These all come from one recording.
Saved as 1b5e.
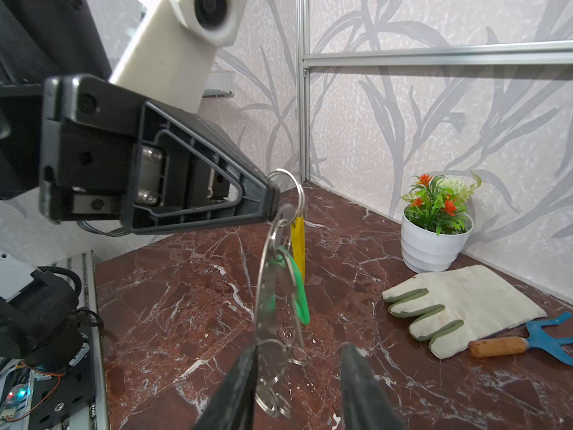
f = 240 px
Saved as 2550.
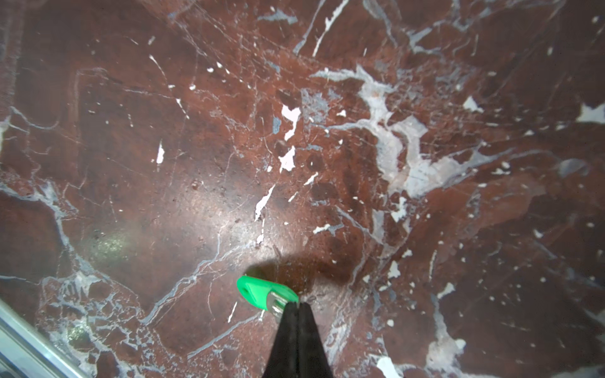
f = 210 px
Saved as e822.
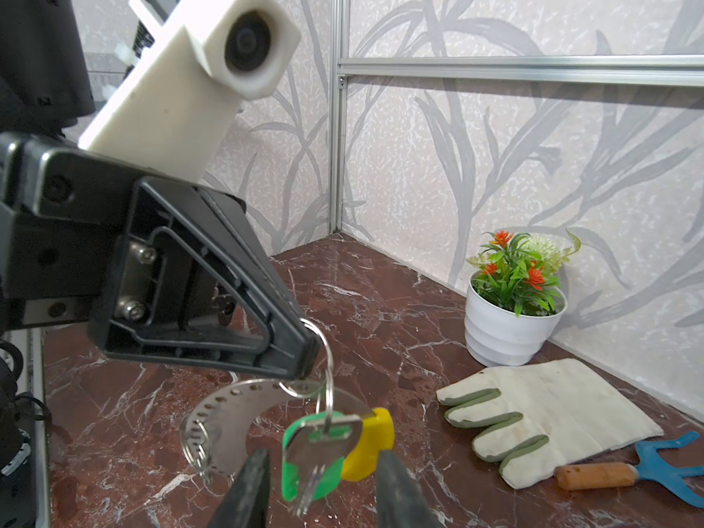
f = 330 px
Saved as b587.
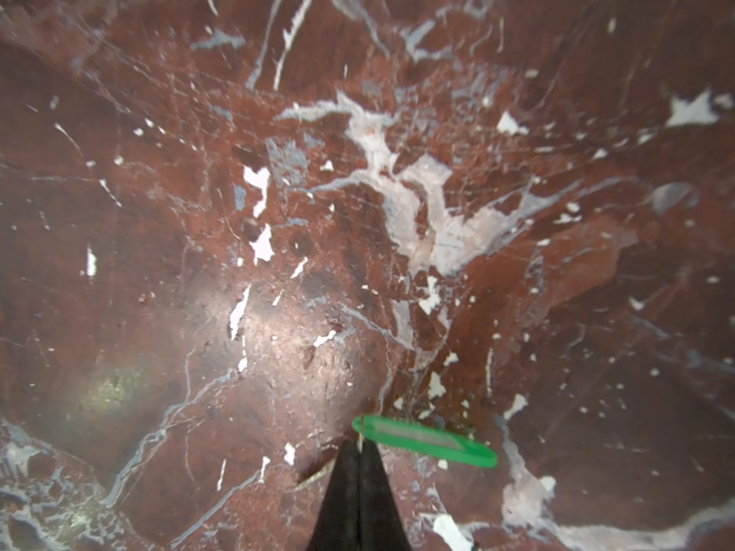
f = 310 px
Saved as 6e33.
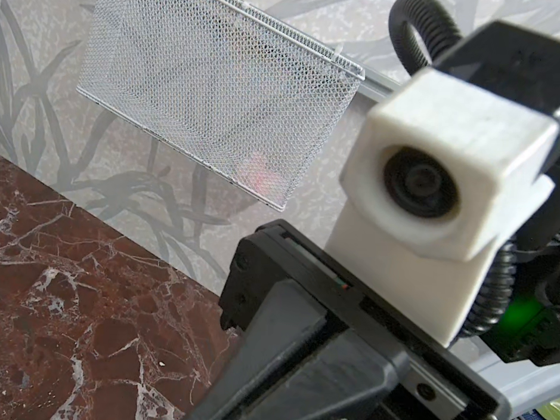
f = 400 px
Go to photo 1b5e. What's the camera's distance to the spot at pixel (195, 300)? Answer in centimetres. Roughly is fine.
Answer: about 50 centimeters
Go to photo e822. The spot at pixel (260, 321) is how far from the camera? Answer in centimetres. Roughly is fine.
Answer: about 10 centimeters
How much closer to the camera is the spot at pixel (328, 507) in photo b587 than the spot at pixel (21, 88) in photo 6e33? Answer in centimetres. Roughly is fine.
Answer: 60 centimeters
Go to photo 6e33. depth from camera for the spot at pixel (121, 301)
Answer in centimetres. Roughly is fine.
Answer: about 54 centimeters
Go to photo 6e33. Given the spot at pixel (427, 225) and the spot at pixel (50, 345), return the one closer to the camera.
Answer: the spot at pixel (427, 225)
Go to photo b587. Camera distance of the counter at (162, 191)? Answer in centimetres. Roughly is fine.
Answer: about 12 centimeters
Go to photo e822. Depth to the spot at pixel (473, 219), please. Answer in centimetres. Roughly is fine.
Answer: about 70 centimeters
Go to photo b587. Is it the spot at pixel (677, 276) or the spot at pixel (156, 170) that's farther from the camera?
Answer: the spot at pixel (156, 170)
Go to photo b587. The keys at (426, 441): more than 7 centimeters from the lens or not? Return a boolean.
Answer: true
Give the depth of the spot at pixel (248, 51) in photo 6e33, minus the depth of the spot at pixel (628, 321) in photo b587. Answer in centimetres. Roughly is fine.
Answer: 49 centimeters
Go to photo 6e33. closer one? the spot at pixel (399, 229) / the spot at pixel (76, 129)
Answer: the spot at pixel (399, 229)
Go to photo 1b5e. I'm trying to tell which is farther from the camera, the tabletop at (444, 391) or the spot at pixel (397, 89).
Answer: the spot at pixel (397, 89)
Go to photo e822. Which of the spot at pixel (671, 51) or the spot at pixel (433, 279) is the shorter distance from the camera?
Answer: the spot at pixel (671, 51)
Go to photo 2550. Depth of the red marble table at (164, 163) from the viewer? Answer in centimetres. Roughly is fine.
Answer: about 14 centimeters
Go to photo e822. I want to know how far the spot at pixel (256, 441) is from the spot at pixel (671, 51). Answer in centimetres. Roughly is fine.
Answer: about 68 centimeters
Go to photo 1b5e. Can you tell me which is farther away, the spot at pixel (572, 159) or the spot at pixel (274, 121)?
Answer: the spot at pixel (274, 121)
